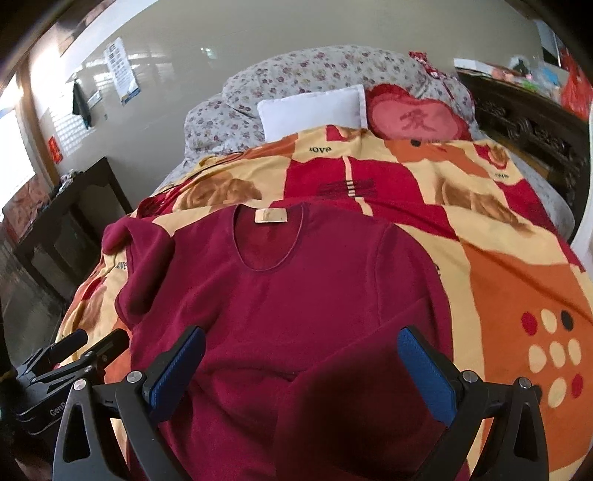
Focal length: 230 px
How far is pixel (x=426, y=153) from where the picture was taken? Tell me briefly. -> In camera coordinates, pixel (x=426, y=153) has a depth of 16.9 inches.
How far off is pixel (x=369, y=281) from whoever took this picture? Tell me briefly. -> The camera's distance to pixel (x=369, y=281) comes out to 9.1 inches.
Which is nearer in depth, pixel (x=248, y=387) or pixel (x=339, y=259)? Answer in a sentence. -> Of pixel (x=248, y=387) and pixel (x=339, y=259), the shallower in depth is pixel (x=248, y=387).
From the camera's point of view, is pixel (x=178, y=374) or pixel (x=186, y=312) farther away? Answer in a sentence. -> Of the pair pixel (x=186, y=312) and pixel (x=178, y=374), the one farther out is pixel (x=186, y=312).
depth of pixel (x=280, y=340)
Tell me briefly. -> The image puts pixel (x=280, y=340) at a depth of 8.4 inches.
